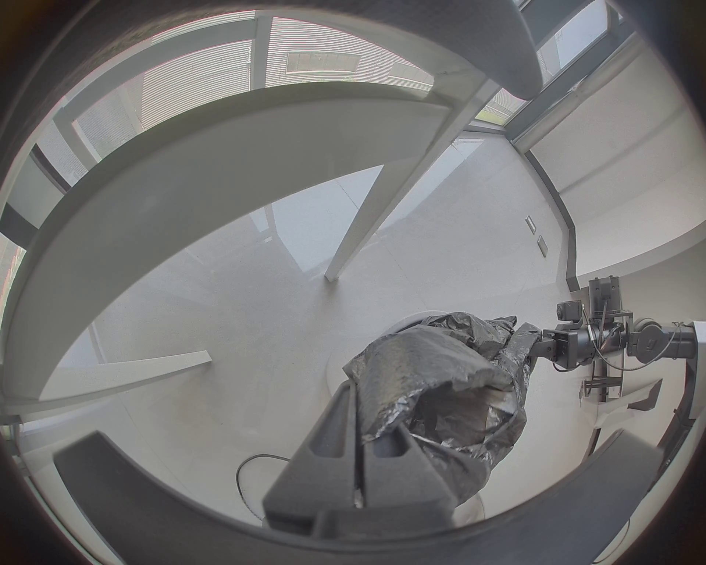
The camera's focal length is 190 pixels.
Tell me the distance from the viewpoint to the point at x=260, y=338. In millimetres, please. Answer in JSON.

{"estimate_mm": 358}

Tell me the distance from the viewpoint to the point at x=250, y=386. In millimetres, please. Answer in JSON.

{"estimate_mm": 328}

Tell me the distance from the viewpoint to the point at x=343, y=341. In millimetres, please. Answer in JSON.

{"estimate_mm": 410}

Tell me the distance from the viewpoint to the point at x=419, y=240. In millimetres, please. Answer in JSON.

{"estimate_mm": 549}

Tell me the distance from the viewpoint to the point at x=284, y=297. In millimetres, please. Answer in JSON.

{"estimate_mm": 394}

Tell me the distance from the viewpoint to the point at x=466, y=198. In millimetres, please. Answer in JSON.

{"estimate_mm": 701}

